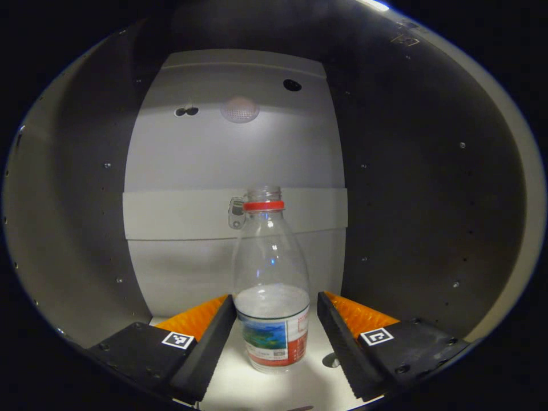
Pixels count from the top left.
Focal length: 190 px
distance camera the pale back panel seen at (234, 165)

Depth: 248 millimetres.

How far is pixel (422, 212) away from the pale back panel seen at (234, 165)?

roughly 253 millimetres

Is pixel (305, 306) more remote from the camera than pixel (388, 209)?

nope

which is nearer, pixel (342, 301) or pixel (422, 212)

Pixel (342, 301).

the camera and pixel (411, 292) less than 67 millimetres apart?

nope

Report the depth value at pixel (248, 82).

I'd estimate 253 millimetres.

